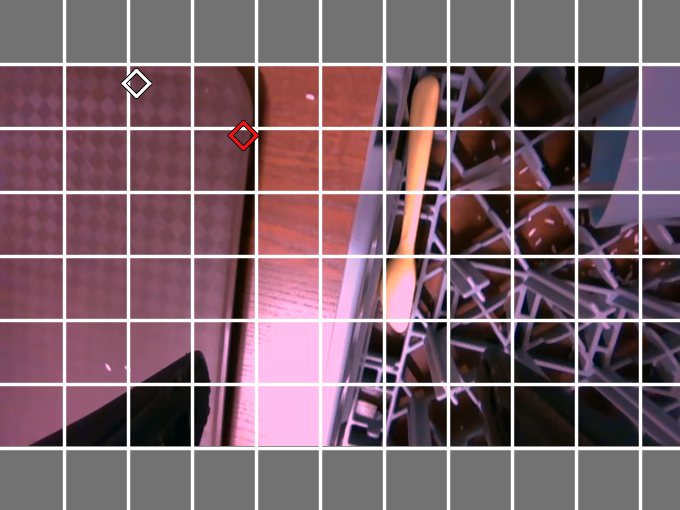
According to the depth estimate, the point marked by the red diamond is 10.2 inches from the camera.
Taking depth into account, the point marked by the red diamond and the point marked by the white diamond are 3.9 inches apart.
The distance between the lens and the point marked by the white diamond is 10.6 inches.
